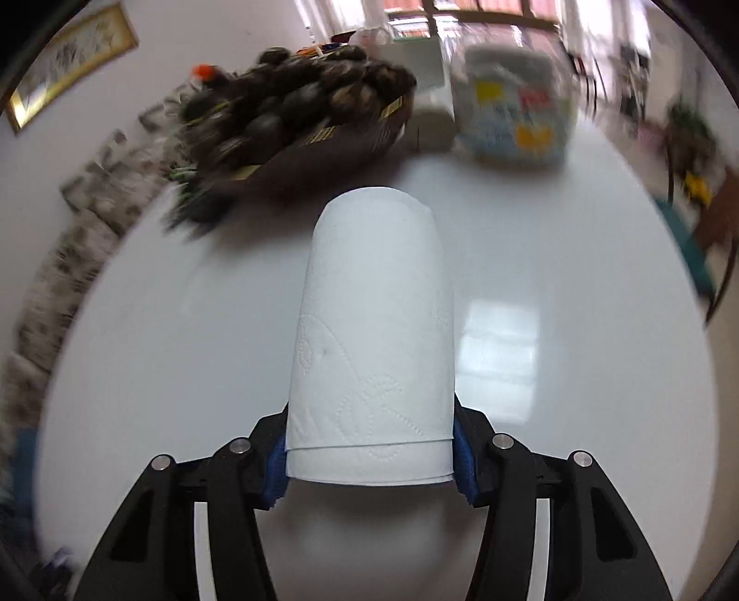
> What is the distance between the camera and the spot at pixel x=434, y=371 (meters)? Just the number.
0.088
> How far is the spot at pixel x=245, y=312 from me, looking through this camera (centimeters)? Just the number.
19.2
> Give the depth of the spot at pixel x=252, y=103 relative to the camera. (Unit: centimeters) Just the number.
16.7
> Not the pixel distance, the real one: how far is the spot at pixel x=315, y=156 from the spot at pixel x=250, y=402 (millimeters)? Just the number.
172
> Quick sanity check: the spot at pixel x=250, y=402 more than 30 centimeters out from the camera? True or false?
False.
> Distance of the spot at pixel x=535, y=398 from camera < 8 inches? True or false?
True.
